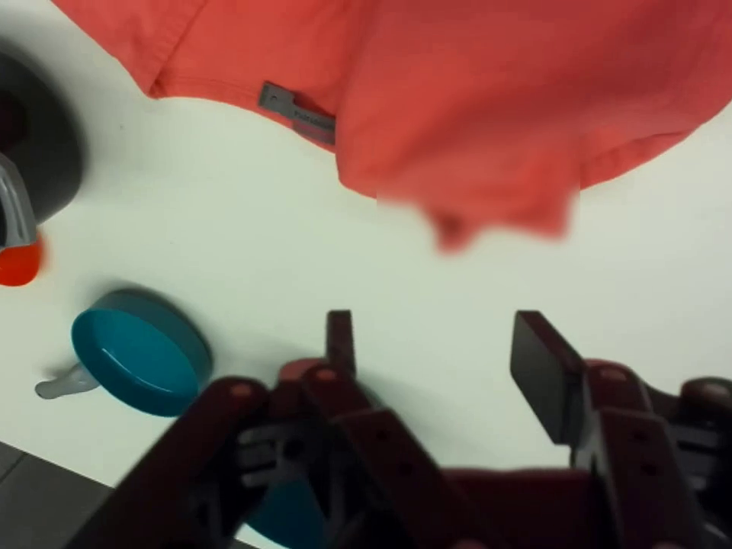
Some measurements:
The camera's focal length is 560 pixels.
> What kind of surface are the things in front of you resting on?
They are resting on a plain white, flat surface.
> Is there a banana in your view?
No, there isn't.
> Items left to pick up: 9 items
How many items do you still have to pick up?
I still have 9 items to pick up.
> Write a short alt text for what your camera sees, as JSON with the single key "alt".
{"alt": "A robot gripper open above a white surface, with red fabric and a teal pan-like object nearby"}
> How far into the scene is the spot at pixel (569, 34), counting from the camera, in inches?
approximately 9.4 inches
